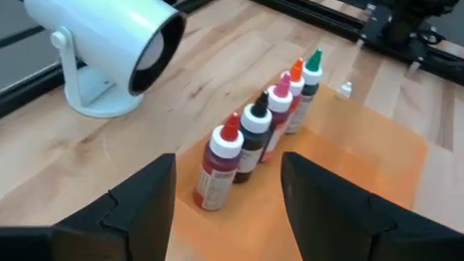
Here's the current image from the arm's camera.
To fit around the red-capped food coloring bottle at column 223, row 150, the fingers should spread 3.1 cm.
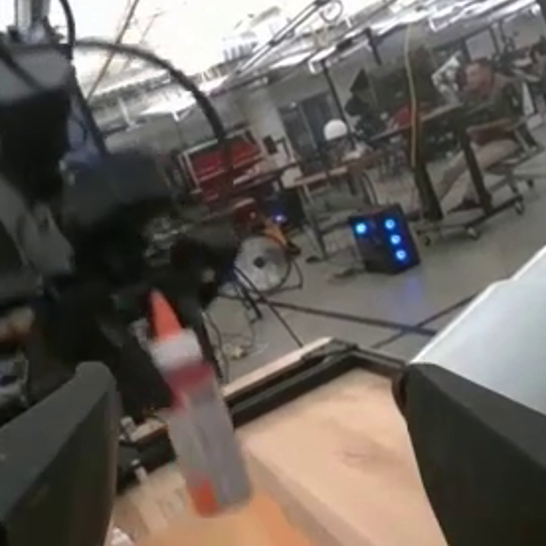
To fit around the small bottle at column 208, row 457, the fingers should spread 2.9 cm.
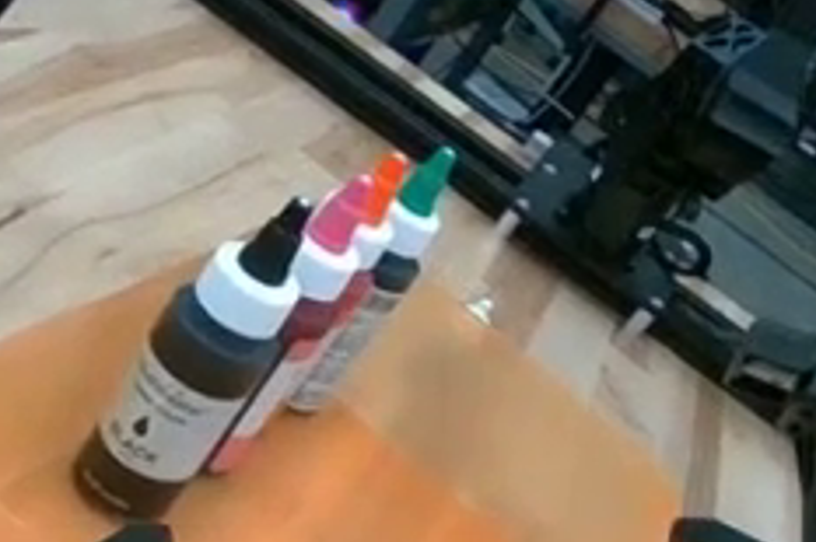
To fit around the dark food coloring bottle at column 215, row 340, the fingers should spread 3.3 cm.
